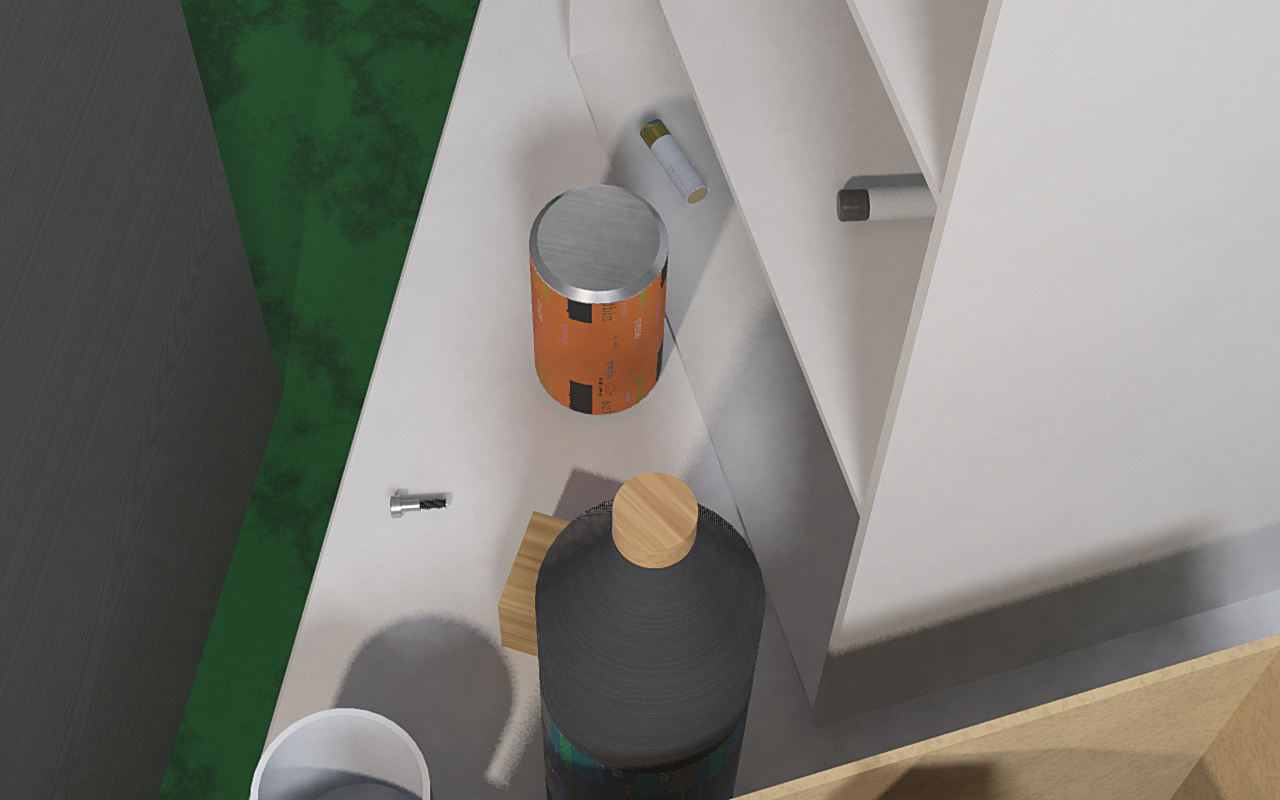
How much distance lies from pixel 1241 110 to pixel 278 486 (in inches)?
61.41

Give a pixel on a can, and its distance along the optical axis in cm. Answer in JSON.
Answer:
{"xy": [598, 298], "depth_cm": 105.1}

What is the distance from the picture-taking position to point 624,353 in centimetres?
110.0

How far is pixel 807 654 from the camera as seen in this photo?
1091 mm

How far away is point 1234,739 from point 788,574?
0.249 meters

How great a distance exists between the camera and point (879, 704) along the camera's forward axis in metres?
1.079

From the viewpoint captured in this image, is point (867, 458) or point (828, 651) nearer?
point (867, 458)

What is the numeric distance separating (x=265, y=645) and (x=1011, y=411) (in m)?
1.348

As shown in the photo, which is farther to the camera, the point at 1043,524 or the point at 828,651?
the point at 828,651

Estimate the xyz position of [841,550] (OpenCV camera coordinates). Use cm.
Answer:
(10.0, 7.4, 111.7)

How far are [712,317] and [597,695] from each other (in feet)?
1.224

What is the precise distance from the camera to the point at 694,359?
45.91 inches

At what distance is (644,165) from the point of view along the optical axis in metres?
1.221

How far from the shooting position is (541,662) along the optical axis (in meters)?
0.884

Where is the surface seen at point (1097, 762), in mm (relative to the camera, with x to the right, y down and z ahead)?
(190, 151, 939)

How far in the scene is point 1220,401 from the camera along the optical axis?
2.873 ft

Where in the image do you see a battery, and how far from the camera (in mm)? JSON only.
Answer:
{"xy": [674, 161], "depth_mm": 1206}

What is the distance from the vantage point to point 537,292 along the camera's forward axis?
1077 mm

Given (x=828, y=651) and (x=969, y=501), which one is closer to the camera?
(x=969, y=501)
